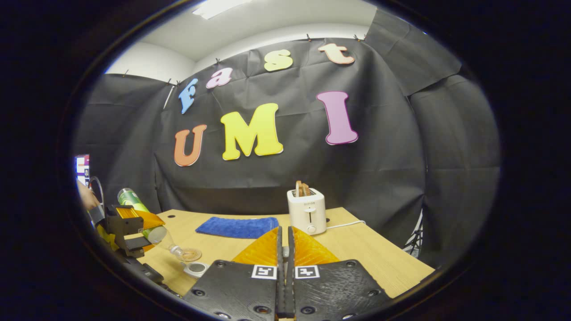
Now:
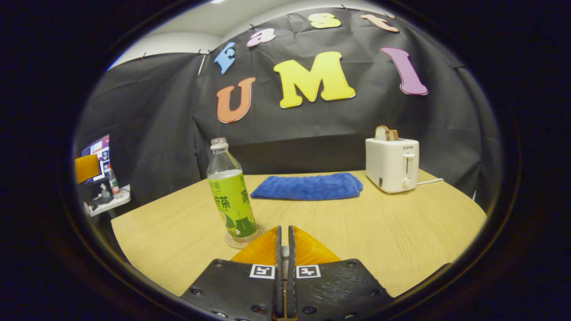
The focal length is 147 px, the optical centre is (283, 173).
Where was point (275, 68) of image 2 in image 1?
[221, 120]
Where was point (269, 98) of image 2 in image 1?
[215, 148]
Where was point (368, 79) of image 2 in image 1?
[297, 132]
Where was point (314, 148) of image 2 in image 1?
[247, 196]
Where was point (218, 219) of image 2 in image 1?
[170, 248]
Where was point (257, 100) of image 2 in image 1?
[205, 148]
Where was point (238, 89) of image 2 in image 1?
[192, 134]
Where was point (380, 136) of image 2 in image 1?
[297, 189]
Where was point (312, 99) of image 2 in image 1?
[247, 154]
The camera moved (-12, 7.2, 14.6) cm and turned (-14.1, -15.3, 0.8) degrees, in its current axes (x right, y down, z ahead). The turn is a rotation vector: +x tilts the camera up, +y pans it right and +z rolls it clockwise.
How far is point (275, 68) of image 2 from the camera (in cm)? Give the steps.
In image 1: (221, 120)
Lens distortion: too large to triangulate
Estimated depth: about 57.5 cm
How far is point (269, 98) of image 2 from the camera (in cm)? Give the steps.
In image 1: (215, 148)
Lens distortion: too large to triangulate
Estimated depth: about 63.9 cm
